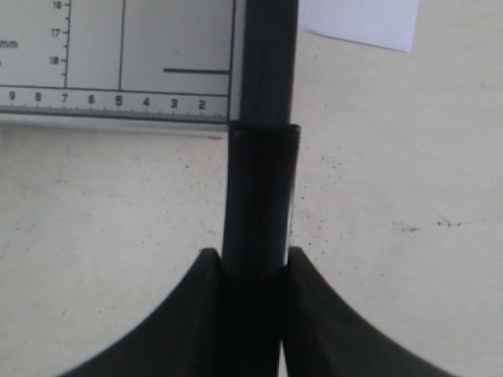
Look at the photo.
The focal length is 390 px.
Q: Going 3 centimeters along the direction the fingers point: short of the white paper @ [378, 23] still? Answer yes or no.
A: yes
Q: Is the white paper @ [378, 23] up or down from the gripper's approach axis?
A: up
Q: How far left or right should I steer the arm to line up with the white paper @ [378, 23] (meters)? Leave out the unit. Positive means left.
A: -0.053
